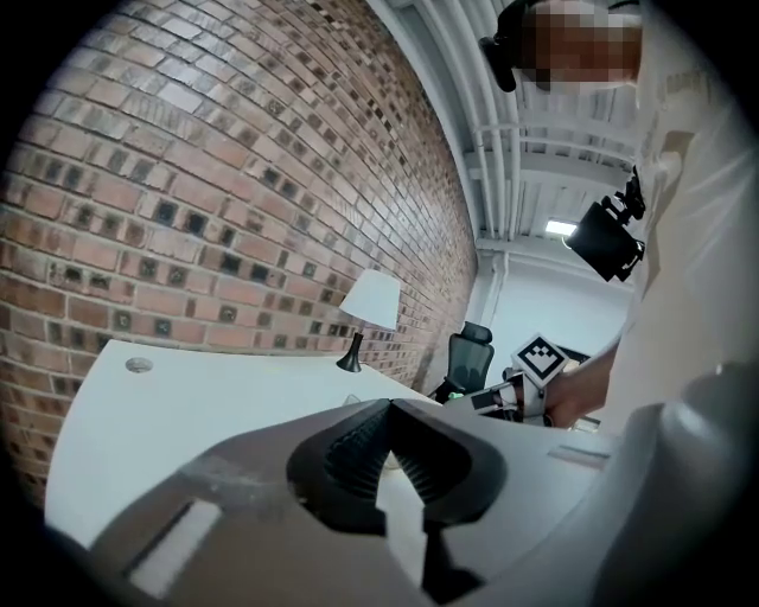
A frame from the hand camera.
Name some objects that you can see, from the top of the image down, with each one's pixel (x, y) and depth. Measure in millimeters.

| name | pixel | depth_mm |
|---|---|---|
| white table lamp | [374, 298] | 572 |
| black office chair | [471, 352] | 1522 |

